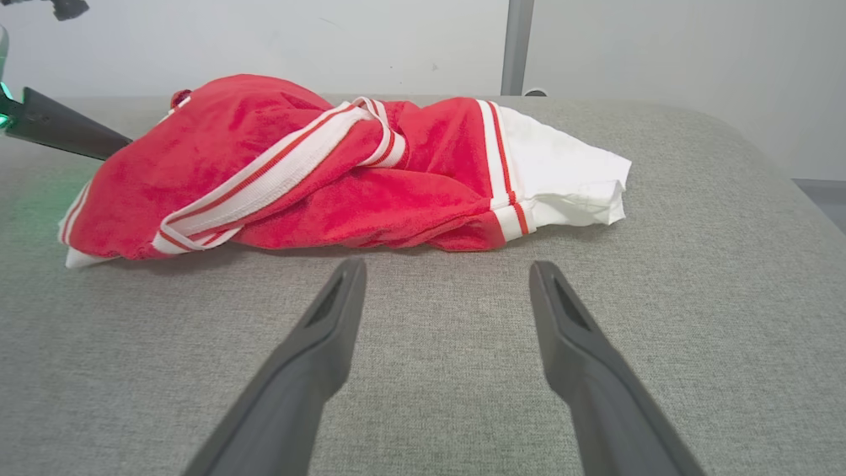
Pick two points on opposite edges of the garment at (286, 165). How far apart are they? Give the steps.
True span ≈ 31.8 cm
Edges: (96, 173), (609, 152)
Apparent span = √((609 - 96)² + (173 - 152)²) = 513 px
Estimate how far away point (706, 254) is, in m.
0.26
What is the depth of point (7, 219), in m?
0.27
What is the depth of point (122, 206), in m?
0.22
